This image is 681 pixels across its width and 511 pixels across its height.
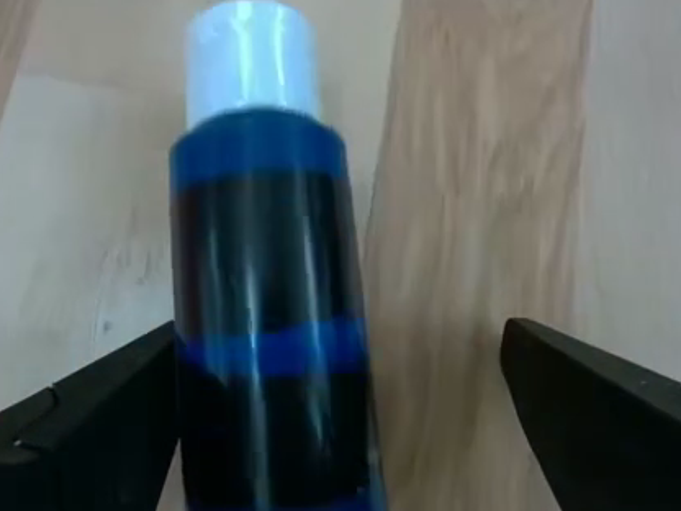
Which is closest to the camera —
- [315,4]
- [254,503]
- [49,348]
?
[254,503]

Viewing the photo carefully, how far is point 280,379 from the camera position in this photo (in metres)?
0.075

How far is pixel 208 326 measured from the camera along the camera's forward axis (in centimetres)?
7.8

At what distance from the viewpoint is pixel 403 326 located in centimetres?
11.4

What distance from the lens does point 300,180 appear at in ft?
0.270

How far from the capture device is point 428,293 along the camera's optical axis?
0.379 feet

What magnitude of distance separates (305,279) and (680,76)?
0.111 metres

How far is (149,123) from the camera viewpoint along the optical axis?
118 millimetres

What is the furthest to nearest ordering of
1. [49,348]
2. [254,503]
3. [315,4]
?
[315,4] → [49,348] → [254,503]

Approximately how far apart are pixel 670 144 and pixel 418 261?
0.066m

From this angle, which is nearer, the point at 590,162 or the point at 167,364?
the point at 167,364

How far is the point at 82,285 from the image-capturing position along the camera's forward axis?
0.110m

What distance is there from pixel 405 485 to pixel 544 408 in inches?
1.29

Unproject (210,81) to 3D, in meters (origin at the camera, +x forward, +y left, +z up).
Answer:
(0.090, 0.023, 0.030)

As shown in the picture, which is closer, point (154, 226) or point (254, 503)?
point (254, 503)

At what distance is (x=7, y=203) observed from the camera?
112 millimetres

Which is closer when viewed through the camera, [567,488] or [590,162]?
[567,488]

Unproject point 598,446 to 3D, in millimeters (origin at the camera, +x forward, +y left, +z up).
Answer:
(81, -38, -28)

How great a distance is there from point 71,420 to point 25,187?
0.072 m

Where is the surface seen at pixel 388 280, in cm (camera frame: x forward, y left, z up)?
(11.5, -1.0, -0.5)

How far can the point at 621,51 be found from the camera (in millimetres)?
131

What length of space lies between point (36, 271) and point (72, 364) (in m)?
0.022

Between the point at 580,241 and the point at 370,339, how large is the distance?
0.052m
